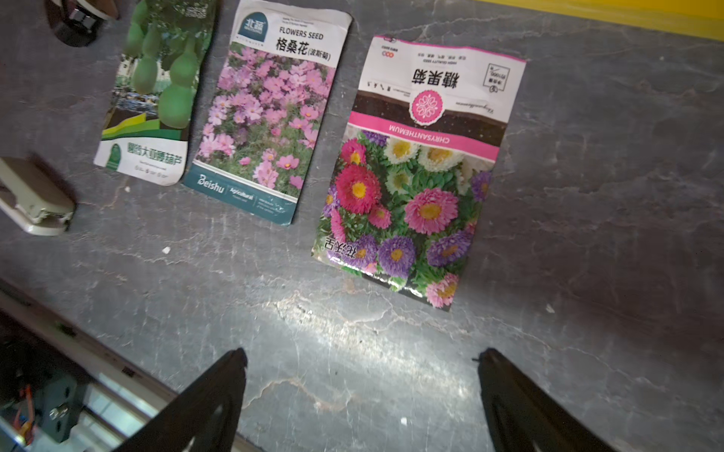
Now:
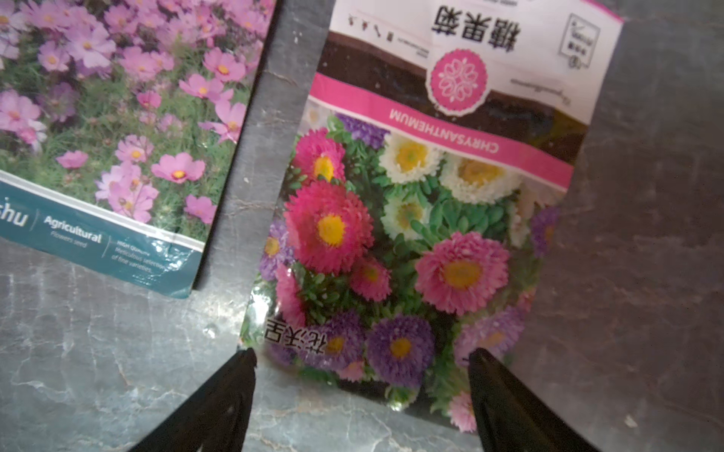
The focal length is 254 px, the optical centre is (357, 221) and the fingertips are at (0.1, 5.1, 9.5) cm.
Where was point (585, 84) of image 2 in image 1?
[502, 100]
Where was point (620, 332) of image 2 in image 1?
[538, 248]
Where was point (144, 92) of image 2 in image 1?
[274, 128]
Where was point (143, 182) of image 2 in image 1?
[272, 169]
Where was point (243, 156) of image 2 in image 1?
[316, 155]
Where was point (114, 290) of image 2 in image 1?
[255, 225]
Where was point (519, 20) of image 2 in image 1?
[458, 71]
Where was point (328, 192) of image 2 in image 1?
[357, 170]
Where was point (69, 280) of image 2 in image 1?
[236, 220]
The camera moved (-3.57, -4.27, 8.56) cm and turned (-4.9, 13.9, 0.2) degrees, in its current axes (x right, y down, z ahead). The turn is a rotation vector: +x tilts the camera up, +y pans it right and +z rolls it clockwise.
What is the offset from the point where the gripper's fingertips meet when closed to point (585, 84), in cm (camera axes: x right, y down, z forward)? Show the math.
Match in image 1: (502, 100)
Lens distortion: small
Without the rotation = (502, 100) rotated by (4.9, -13.9, -0.2) degrees = (433, 86)
Shift in x = 433 - 585 = -152 px
Pixels from centre = 433 - 357 = 76 px
Depth = (focal length * move right - pixels from centre * move ahead) / shift = (254 * (-3.57) - 76 * 8.56) / (-152) = (-906.78 - 650.56) / (-152) = -1557.34 / (-152) = 10.2 cm
Right of the camera ~ 9.2 cm
Down from the camera ~ -5.1 cm
From the fingertips = (right, down, depth) - fingertips = (9.2, -5.1, 10.2) - (0.1, 5.1, 9.5) = (9.1, -10.2, 0.7) cm
Between the fingers? no
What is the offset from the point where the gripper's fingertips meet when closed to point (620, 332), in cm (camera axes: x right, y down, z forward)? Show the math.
Match in image 1: (538, 248)
Lens distortion: small
Without the rotation = (538, 248) rotated by (4.9, -13.9, -0.2) degrees = (457, 224)
Shift in x = 457 - 620 = -163 px
Pixels from centre = 457 - 357 = 100 px
Depth = (focal length * move right - pixels from centre * move ahead) / shift = (254 * (-3.57) - 100 * 8.56) / (-163) = (-906.78 - 856) / (-163) = -1762.78 / (-163) = 10.8 cm
Right of the camera ~ 11.2 cm
Down from the camera ~ 4.4 cm
From the fingertips = (right, down, depth) - fingertips = (11.2, 4.4, 10.8) - (0.1, 5.1, 9.5) = (11.1, -0.7, 1.3) cm
Between the fingers? no
